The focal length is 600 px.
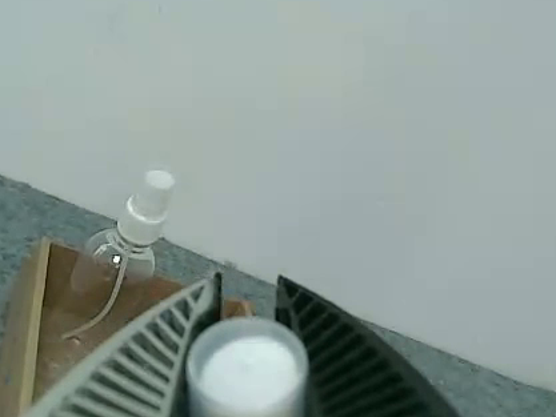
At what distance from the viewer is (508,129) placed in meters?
0.599

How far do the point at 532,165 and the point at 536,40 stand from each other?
0.137 m

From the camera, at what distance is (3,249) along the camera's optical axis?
484mm

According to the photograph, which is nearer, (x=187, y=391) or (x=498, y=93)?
(x=187, y=391)

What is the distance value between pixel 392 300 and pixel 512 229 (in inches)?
6.26

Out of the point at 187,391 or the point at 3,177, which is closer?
the point at 187,391

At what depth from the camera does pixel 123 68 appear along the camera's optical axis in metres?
0.540

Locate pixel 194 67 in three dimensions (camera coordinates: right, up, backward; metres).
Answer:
(-0.076, 0.129, -0.547)

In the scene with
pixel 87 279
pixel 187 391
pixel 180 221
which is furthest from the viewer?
pixel 180 221

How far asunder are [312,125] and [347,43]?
8.7 centimetres

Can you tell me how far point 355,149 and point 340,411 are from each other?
525mm

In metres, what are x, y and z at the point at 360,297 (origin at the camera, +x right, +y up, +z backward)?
(0.097, -0.105, -0.707)

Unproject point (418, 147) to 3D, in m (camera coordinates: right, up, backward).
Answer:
(0.142, 0.062, -0.605)

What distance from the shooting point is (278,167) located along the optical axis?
1.991 ft

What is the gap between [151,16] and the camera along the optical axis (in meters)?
0.519

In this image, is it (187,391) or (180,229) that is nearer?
(187,391)

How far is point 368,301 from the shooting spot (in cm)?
71.1

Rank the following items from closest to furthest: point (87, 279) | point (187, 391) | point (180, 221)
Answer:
point (187, 391) < point (87, 279) < point (180, 221)

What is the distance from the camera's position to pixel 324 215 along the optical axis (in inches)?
25.20

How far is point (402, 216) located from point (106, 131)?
0.317m

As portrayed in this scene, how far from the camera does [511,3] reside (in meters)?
0.530

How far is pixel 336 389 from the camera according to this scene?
0.307 ft

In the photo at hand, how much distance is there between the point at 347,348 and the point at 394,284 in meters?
0.615
